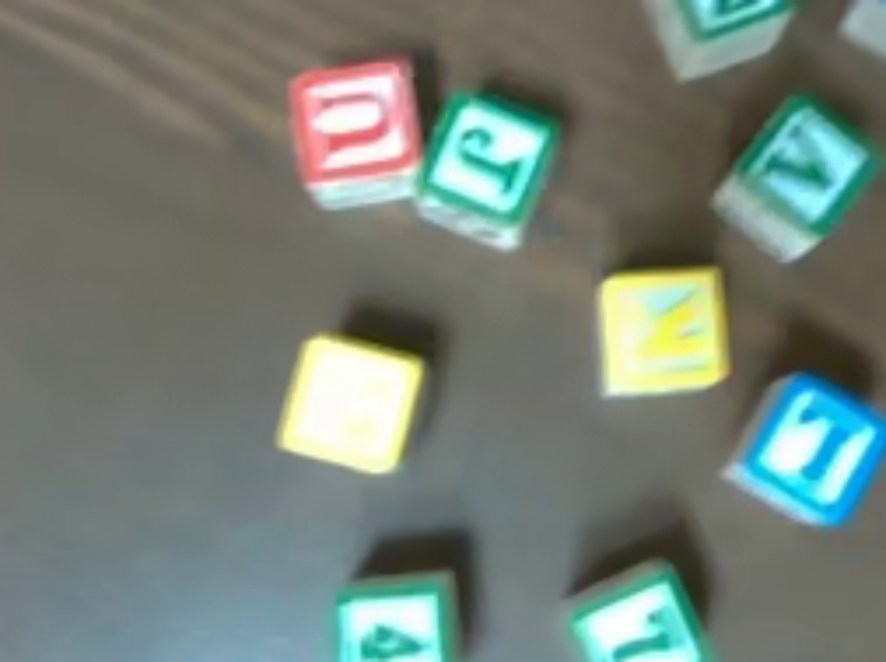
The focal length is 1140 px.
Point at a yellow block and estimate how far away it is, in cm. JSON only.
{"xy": [355, 390], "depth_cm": 29.7}
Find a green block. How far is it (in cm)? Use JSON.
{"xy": [635, 628], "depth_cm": 29.4}
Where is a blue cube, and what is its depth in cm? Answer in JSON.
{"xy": [814, 446], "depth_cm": 29.8}
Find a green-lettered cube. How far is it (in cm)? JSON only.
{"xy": [723, 1], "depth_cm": 30.8}
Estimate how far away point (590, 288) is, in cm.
33.1
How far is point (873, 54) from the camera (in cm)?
33.9
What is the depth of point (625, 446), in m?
0.327
